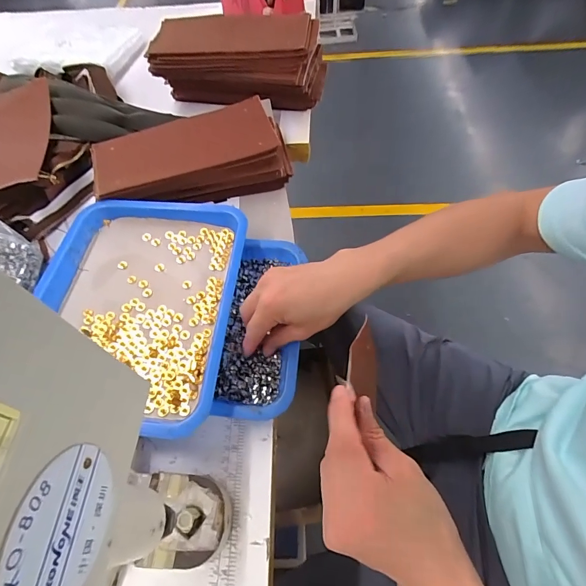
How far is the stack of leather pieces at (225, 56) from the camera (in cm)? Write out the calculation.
Edge pixels: (147, 61), (325, 62)
Real size ≈ 31.1 cm
Apparent size = sqrt((325 - 147)^2 + (62 - 61)^2) = 178 px
Focal length ≈ 360 px
Depth = focal length * real size / apparent size = 360 * 31.1 / 178 = 62.9 cm
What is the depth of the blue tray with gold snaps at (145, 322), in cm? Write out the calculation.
Edge pixels: (142, 201), (142, 436)
Real size ≈ 26.9 cm
Apparent size = 436 - 201 = 235 px
Depth = focal length * real size / apparent size = 360 * 26.9 / 235 = 41.2 cm
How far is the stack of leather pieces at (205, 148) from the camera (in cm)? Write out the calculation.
Edge pixels: (94, 194), (282, 138)
Real size ≈ 29.0 cm
Apparent size = sqrt((282 - 94)^2 + (194 - 138)^2) = 196 px
Depth = focal length * real size / apparent size = 360 * 29.0 / 196 = 53.3 cm
